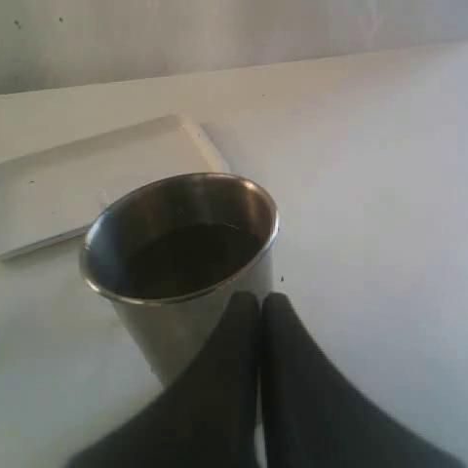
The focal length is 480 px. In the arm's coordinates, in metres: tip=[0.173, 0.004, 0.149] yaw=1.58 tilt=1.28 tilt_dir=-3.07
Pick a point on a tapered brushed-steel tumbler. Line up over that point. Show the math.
Tapered brushed-steel tumbler: pixel (181, 245)
Spot straight below the gripper: below the image
Gap right in the image ≈ -0.051 m
Gap up in the image ≈ 0.122 m
Image right, in the arm's axes = (cos(yaw), sin(yaw)) = (cos(1.58), sin(1.58)) = (-0.009, 1.000)
Image up, in the arm's axes = (-sin(yaw), cos(yaw)) = (-1.000, -0.009)
Move = gap right × image right + gap up × image up = -0.051 × (-0.009, 1.000) + 0.122 × (-1.000, -0.009) = (-0.122, -0.052) m
New position = tip + move = (0.173, 0.004) + (-0.122, -0.052) = (0.051, -0.048) m
Distance to move = √((-0.122)² + (-0.052)²) = 0.133 m
Lined up before the move (within 0.02 m)? 0.133 ≥ 0.02, so no
